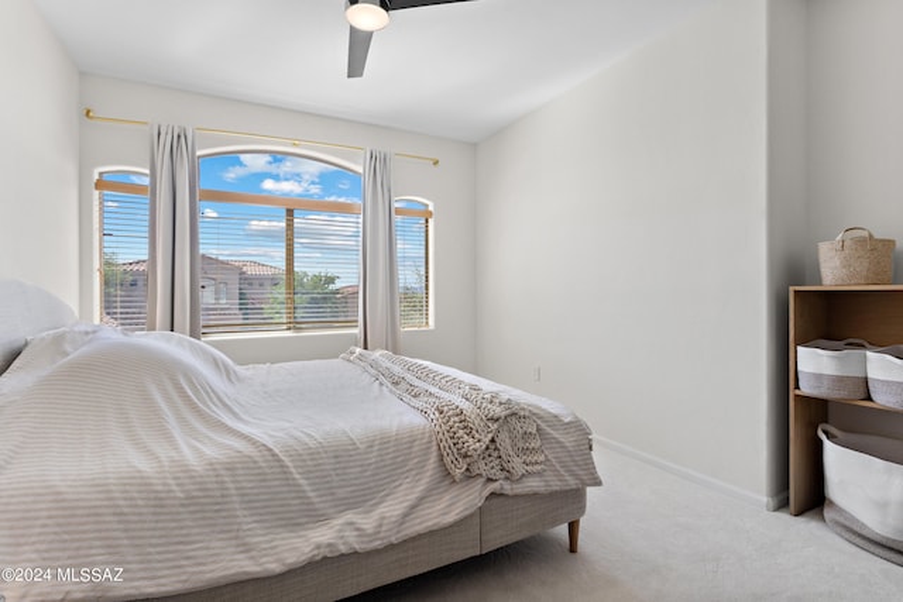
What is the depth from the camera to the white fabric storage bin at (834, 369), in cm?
190.7
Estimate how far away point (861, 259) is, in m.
1.877
